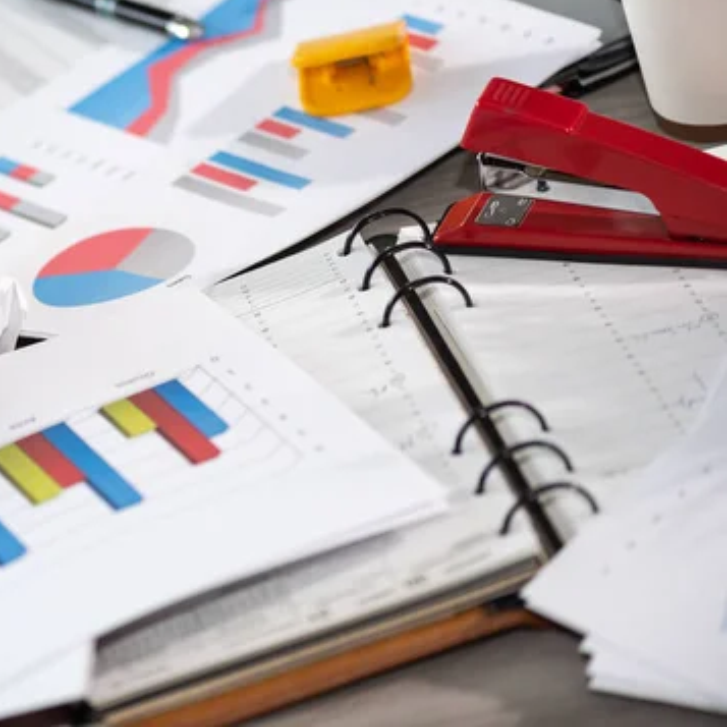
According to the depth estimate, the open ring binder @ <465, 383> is 38.3 inches from the camera.
